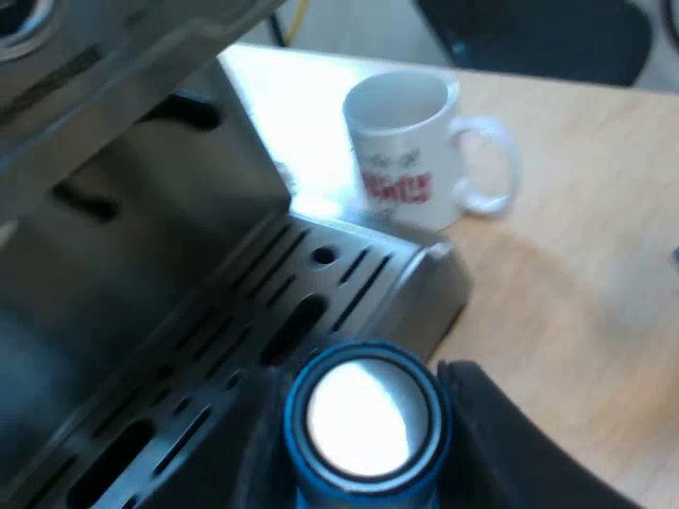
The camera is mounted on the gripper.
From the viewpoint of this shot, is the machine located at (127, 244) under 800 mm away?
yes
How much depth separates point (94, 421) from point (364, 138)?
77 mm
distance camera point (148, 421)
339 mm
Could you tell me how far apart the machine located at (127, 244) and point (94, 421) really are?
96 mm
